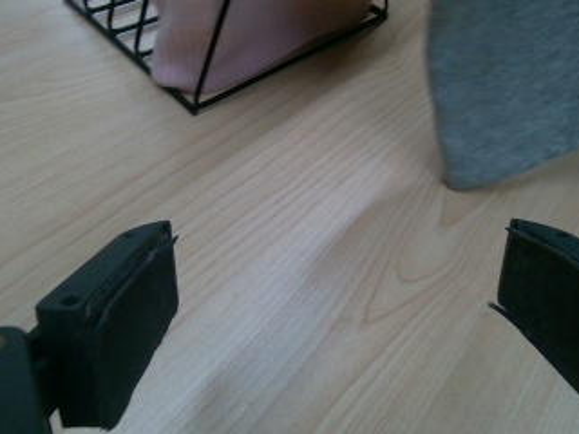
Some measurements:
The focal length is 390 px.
**what is the distance from camera to the spot at (451,154) minus the distance to the spot at (37,297)
Report lengths in cm. Return JSON.**
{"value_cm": 4.7}

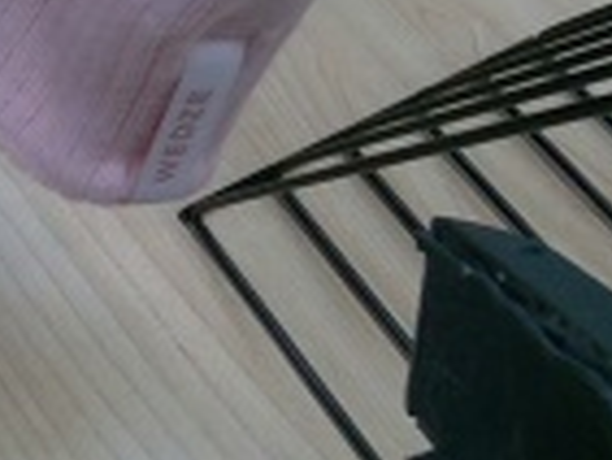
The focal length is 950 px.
**what is the distance from camera to the spot at (570,232) minus the distance to the spot at (162,362)
Report lengths in cm. Return JSON.**
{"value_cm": 6.8}

